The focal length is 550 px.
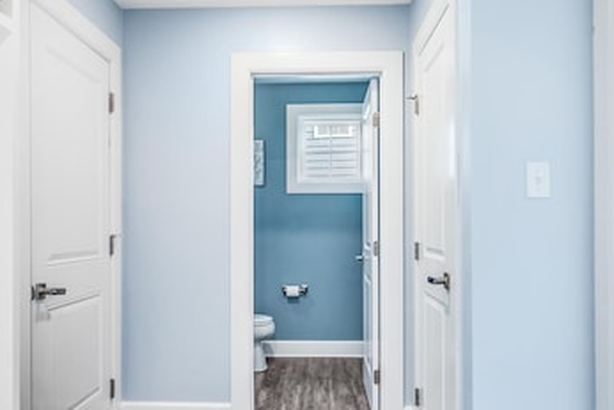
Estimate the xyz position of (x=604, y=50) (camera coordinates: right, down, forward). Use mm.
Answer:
(922, -475, 1742)

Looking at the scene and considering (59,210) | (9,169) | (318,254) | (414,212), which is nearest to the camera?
(9,169)

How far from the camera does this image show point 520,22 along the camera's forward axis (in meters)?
1.82

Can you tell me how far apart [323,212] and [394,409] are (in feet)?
7.02

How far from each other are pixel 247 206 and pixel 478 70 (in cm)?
159

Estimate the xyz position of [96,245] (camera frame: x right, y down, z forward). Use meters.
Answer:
(-1.05, 0.21, 2.74)

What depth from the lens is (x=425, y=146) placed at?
2650 mm

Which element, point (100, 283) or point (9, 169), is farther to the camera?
point (100, 283)

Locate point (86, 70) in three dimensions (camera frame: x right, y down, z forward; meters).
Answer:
(-1.06, -0.64, 2.66)

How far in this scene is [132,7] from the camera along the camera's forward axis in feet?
10.3

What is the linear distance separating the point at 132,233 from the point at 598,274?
2332 millimetres

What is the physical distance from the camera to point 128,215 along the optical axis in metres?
3.08

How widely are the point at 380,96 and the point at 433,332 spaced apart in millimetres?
1383

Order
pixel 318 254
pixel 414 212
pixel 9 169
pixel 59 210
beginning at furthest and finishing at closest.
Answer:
pixel 318 254, pixel 414 212, pixel 59 210, pixel 9 169

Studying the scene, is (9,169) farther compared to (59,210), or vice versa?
(59,210)

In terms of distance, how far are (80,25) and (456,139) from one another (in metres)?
1.79

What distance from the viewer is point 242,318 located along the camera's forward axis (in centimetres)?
302

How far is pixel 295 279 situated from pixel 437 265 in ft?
8.32

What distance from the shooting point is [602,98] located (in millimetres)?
1747

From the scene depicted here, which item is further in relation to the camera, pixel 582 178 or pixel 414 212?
pixel 414 212

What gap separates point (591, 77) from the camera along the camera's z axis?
5.93 feet

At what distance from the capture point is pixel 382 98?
3.13 m

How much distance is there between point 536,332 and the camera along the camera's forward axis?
1.77 metres
